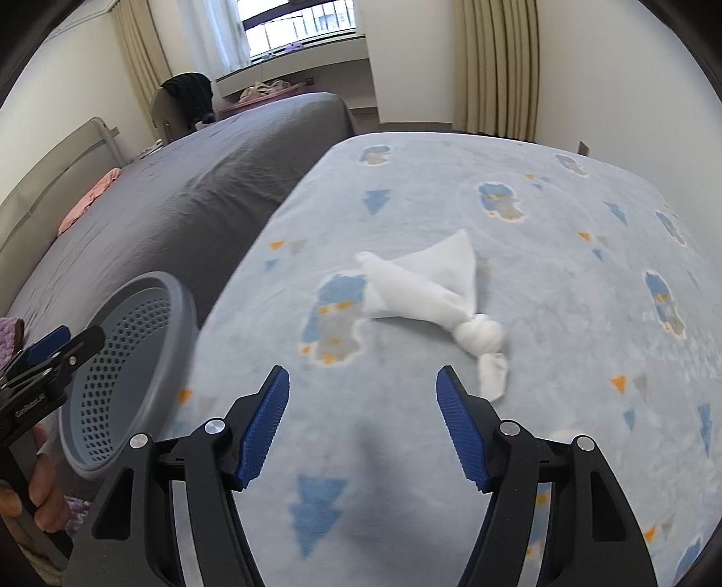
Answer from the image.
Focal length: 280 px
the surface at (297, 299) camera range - 23 cm
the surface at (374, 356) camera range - 19 cm
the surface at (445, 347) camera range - 18 cm
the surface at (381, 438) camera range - 15 cm
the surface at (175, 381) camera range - 19 cm
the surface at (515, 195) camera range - 28 cm
